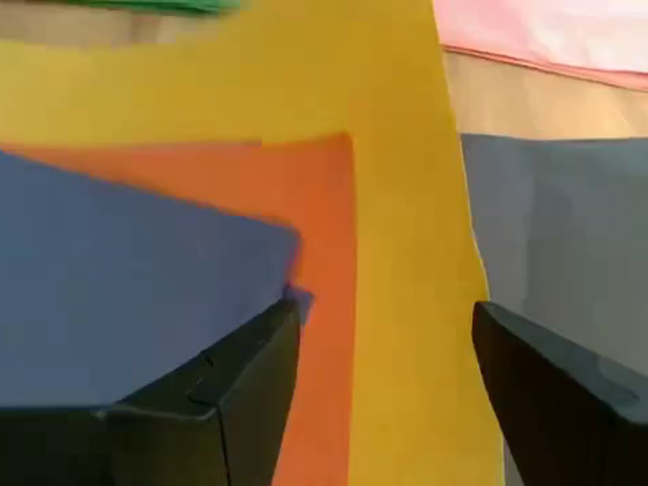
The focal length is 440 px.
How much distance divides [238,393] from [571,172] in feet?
0.756

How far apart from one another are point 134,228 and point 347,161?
96 mm

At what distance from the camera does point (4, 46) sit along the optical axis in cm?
21.2

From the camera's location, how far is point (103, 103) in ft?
0.656

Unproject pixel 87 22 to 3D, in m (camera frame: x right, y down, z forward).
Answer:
(-0.118, -0.110, 0.225)

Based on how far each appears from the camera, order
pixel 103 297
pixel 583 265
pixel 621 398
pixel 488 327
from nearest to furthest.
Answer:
pixel 621 398 → pixel 488 327 → pixel 103 297 → pixel 583 265

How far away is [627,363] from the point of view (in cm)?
19.2

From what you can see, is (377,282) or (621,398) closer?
(621,398)

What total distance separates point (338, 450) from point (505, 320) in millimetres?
94

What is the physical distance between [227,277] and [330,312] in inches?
1.68

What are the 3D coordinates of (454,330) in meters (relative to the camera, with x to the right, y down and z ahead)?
(0.055, 0.036, 0.180)

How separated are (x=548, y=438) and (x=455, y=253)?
12.9 cm

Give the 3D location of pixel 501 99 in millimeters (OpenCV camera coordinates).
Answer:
(102, -82, 245)

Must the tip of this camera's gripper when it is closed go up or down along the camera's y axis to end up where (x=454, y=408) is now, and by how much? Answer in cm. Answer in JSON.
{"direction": "down", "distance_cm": 4.5}

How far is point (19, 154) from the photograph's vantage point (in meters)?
0.186

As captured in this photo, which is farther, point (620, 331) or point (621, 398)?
point (620, 331)

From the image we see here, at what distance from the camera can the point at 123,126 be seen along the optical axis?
7.74 inches

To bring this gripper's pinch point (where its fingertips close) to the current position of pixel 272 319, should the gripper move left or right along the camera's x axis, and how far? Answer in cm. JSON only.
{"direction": "left", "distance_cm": 2.7}

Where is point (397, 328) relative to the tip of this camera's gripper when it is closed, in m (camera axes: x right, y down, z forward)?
(0.013, 0.016, 0.069)

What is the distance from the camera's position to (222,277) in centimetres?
17.5

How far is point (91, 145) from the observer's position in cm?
19.1

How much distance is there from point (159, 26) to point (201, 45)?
0.028m

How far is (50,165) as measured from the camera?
7.31 inches

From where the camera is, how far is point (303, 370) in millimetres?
164

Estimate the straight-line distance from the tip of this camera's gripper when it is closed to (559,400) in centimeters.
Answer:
4.6

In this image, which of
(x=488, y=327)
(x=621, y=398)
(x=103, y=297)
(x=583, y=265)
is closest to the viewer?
(x=621, y=398)

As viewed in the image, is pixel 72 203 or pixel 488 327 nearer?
pixel 488 327
